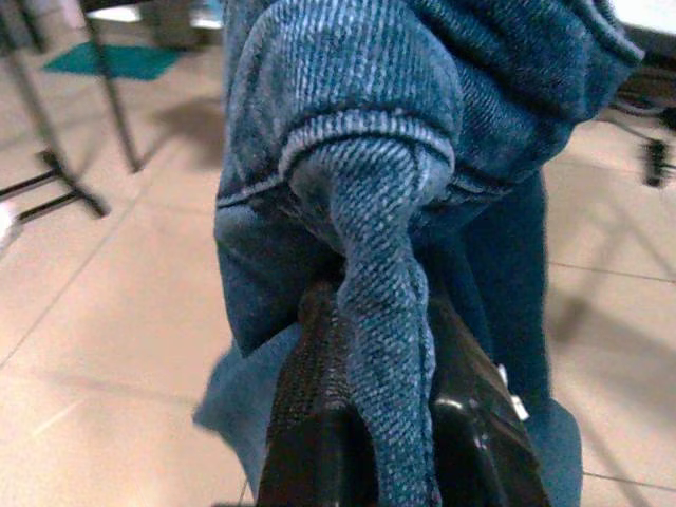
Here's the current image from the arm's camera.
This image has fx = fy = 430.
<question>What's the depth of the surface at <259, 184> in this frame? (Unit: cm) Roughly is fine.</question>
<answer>That's 8 cm.</answer>
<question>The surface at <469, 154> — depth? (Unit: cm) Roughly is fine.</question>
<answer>About 7 cm.</answer>
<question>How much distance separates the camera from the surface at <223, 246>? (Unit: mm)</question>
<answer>Roughly 112 mm from the viewpoint.</answer>
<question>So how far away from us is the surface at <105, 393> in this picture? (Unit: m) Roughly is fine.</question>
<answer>I'd estimate 0.83 m.</answer>
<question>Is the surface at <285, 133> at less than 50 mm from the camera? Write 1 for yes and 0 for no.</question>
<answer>0</answer>
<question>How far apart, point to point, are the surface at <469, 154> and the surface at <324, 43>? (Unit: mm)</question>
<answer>Roughly 32 mm.</answer>
